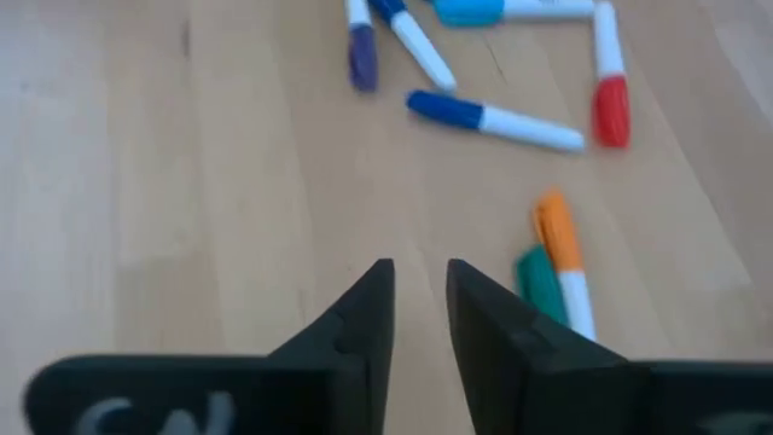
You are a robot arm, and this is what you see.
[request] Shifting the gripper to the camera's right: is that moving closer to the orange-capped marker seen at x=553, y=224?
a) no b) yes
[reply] b
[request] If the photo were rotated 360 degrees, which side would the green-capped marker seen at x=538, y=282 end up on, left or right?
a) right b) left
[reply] a
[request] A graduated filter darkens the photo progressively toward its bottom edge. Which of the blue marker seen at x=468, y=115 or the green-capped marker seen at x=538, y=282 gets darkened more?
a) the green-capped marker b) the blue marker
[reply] a
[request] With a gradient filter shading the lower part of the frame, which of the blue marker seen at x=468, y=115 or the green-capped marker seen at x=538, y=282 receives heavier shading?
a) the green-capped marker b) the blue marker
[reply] a
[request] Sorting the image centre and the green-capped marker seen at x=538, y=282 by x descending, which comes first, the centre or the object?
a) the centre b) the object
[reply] b
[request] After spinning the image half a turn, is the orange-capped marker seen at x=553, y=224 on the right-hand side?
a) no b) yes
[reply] a
